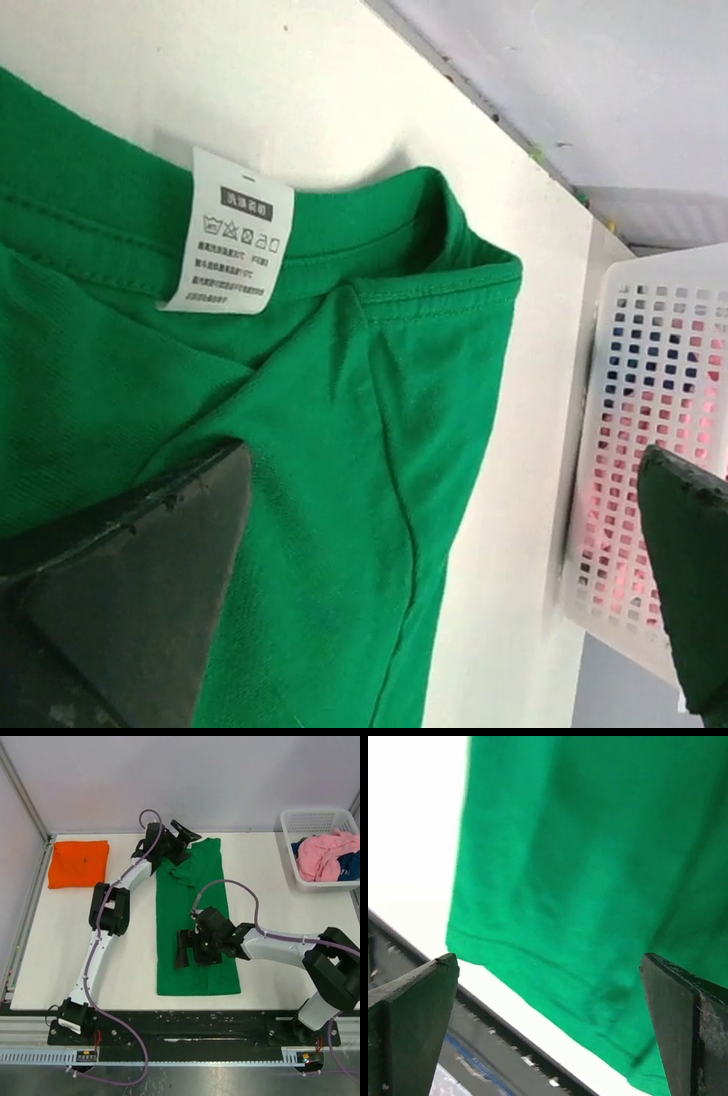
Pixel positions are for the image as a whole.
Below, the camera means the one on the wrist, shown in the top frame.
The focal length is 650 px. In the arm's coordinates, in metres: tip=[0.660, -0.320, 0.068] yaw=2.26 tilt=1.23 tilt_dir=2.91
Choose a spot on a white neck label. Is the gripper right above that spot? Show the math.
White neck label: at (229, 231)
Going straight down, the gripper lands at: (299, 417)
Offset right in the picture ~ -0.025 m
Offset up in the picture ~ 0.047 m
Picture right, in the arm's axes = (cos(yaw), sin(yaw)) = (cos(2.26), sin(2.26)) = (-0.636, 0.772)
Picture up, in the arm's axes = (-sin(yaw), cos(yaw)) = (-0.772, -0.636)
Move = offset right * picture right + offset up * picture up = -0.025 * (-0.636, 0.772) + 0.047 * (-0.772, -0.636) = (-0.020, -0.049) m
Target = tip + move = (0.660, -0.320) + (-0.020, -0.049) = (0.640, -0.369) m
Distance to move = sqrt((-0.020)**2 + (-0.049)**2) = 0.053 m
Lined up (within 0.02 m)? 0.053 >= 0.02, so no
